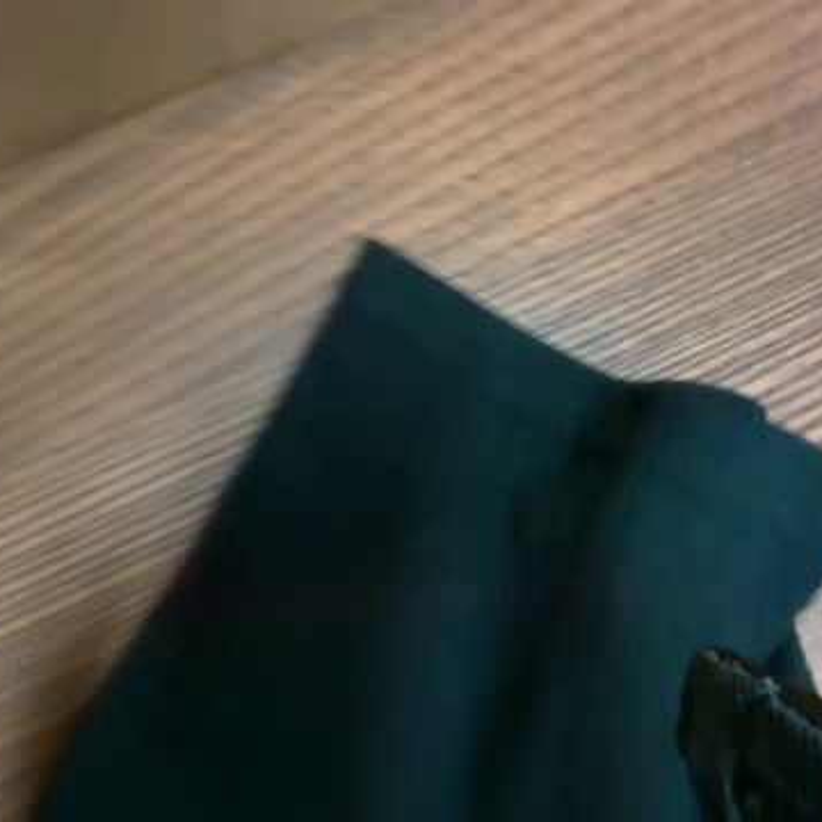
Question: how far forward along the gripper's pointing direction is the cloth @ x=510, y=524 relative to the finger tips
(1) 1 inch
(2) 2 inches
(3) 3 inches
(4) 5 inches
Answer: (3)

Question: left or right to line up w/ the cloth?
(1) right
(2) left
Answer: (1)

